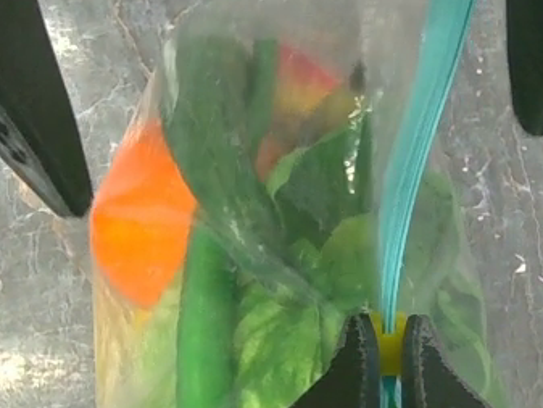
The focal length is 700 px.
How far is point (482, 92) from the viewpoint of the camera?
416 mm

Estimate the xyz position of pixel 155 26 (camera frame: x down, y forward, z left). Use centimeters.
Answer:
(-9.2, 39.0, 5.8)

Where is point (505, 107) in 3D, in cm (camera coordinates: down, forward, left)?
(-6.0, 41.8, -14.5)

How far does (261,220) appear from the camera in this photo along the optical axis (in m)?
0.176

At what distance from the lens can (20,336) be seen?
0.375 meters

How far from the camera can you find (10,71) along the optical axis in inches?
4.34

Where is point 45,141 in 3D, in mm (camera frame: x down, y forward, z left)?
(-10, 120, 35)

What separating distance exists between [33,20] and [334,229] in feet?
0.241

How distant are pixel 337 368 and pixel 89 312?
0.293 m

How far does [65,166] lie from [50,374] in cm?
27.8

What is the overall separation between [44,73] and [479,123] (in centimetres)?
33.3

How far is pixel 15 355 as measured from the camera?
37.4 cm

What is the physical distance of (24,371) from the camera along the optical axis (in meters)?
0.374

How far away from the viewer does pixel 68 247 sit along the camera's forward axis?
0.379 m

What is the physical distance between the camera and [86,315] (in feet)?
1.247

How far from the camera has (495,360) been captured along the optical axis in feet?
1.351
